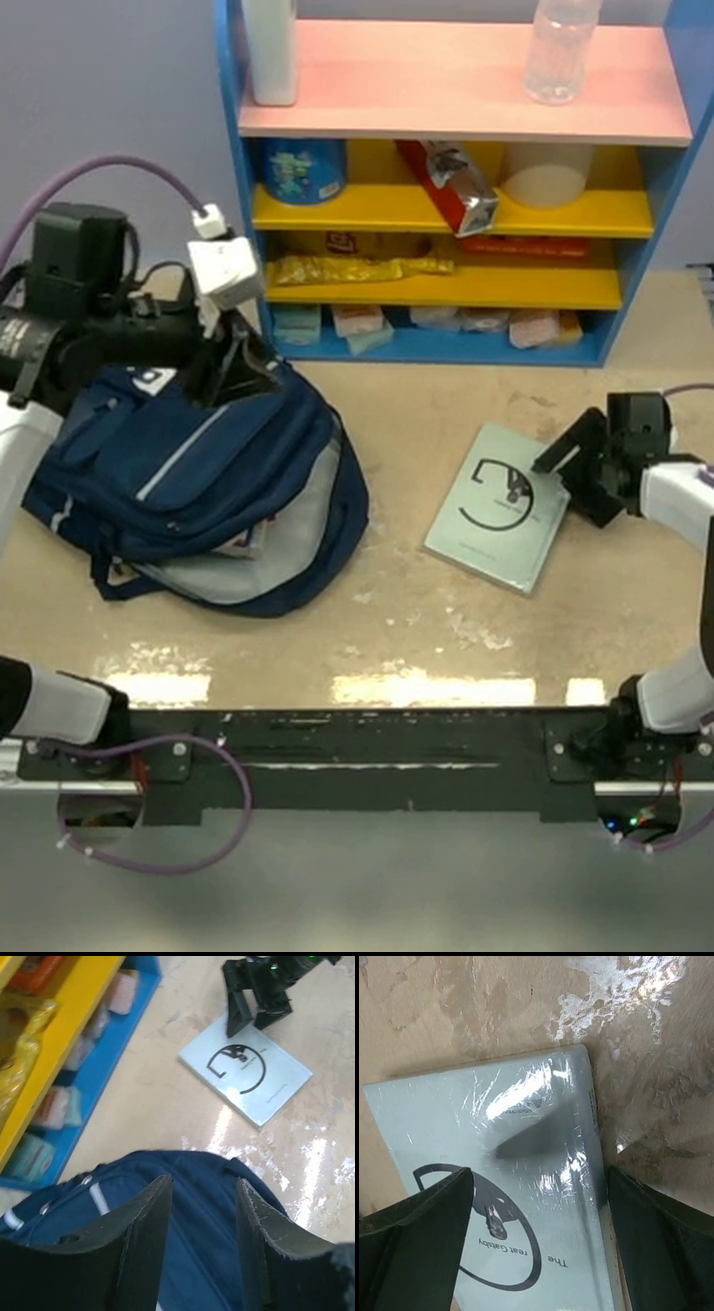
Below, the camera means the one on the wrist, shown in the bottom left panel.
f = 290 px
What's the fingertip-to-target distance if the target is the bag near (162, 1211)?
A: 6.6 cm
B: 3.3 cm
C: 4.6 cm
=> B
